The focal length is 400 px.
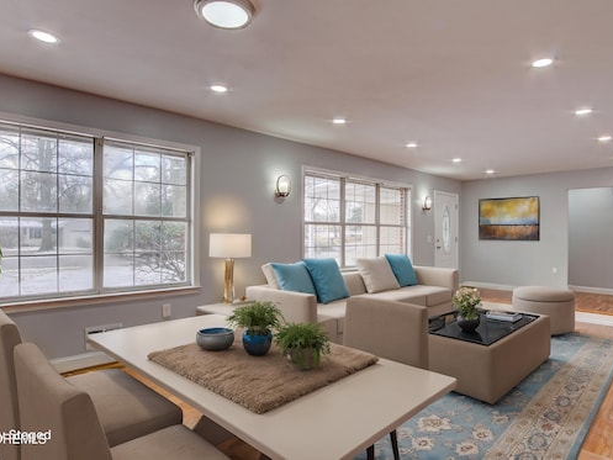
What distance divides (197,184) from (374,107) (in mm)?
1955

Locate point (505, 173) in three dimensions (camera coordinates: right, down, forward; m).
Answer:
(3.84, -1.10, 7.43)

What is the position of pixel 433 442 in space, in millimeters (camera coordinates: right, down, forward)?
(749, 1245, 2290)

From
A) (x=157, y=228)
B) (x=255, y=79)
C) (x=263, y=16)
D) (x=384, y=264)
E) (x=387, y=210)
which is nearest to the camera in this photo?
(x=263, y=16)

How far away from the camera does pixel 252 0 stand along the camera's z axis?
2.02 m

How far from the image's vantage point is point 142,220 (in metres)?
3.97

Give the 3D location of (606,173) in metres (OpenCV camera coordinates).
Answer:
(5.17, -0.98, 6.53)

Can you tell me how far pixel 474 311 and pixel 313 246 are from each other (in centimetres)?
267

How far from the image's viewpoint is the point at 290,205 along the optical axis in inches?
200

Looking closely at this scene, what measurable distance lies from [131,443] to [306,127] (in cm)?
362

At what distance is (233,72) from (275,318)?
2.02 m

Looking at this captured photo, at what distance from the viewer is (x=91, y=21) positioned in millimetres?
2326

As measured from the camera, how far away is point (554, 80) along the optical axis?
2.90 metres

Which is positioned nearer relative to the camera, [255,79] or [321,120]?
[255,79]

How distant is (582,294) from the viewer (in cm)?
750

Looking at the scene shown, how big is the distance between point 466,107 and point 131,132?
3140 millimetres

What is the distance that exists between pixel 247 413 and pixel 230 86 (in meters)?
2.72

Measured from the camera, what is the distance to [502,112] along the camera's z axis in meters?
3.72

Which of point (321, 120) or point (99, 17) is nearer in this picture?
point (99, 17)

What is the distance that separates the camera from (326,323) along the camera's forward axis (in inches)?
144

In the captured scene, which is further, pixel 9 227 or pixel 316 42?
pixel 9 227

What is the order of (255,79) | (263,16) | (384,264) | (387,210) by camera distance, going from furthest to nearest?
(387,210) → (384,264) → (255,79) → (263,16)

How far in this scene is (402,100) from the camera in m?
3.49
